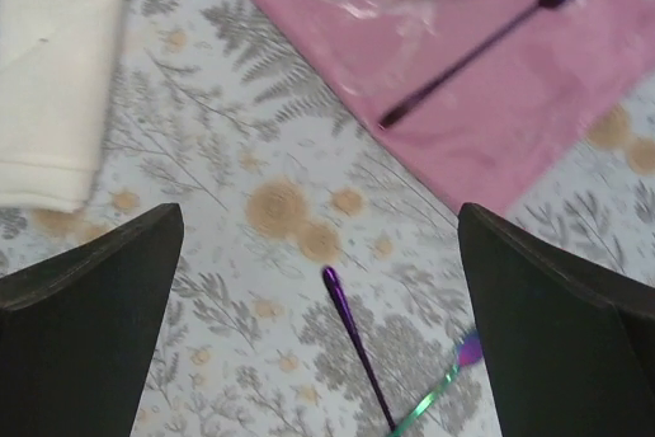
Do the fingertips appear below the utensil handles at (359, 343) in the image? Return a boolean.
False.

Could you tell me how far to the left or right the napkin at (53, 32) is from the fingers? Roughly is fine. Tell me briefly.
0.19 m left or so.

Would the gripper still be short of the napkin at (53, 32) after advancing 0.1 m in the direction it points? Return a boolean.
true

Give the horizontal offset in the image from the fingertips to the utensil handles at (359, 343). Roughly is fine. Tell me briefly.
Approximately 0.03 m right.

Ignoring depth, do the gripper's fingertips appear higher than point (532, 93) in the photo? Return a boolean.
False.

